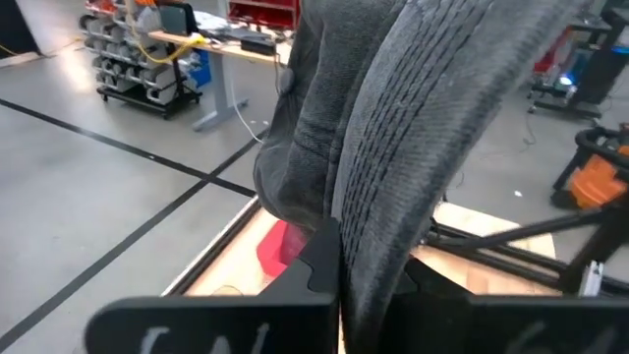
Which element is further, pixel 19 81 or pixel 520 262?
pixel 19 81

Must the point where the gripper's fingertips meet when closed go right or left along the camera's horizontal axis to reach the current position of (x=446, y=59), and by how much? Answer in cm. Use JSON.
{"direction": "right", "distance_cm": 1.7}

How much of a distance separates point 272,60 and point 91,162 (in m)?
1.607

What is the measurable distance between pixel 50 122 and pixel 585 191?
437.0 centimetres

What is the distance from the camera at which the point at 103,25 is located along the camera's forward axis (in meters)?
2.701

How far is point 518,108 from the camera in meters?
3.830

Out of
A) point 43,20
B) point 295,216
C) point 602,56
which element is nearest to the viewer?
point 295,216

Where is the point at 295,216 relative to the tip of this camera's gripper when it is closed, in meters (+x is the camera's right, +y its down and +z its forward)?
(-0.021, -0.001, 0.043)

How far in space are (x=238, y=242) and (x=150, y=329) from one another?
2.513ft

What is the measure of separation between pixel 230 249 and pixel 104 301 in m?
1.214

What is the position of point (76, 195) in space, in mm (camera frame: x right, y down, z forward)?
(-1627, 103, 2127)

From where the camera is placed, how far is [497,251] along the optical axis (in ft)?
2.525

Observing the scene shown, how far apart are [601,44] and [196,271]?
4.608m

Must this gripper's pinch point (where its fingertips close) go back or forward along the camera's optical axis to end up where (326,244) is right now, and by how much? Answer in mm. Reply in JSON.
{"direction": "back", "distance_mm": 27}

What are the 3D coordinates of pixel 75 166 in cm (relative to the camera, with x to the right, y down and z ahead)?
(-182.1, -10.0, 237.1)

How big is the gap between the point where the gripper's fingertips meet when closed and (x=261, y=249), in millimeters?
599

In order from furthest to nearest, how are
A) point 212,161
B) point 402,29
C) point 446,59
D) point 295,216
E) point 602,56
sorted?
point 602,56, point 212,161, point 295,216, point 402,29, point 446,59

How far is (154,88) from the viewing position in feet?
9.375

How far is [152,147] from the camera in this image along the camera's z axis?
2.638 meters

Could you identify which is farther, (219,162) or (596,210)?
(219,162)

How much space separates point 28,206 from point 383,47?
269.1cm

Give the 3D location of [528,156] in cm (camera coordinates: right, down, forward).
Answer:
(195.9, -21.5, 292.5)

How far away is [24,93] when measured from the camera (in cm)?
327.6

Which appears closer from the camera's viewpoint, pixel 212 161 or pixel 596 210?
pixel 596 210

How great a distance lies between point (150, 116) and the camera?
3.039m

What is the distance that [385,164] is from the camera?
0.251 feet

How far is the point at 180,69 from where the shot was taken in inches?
125.96
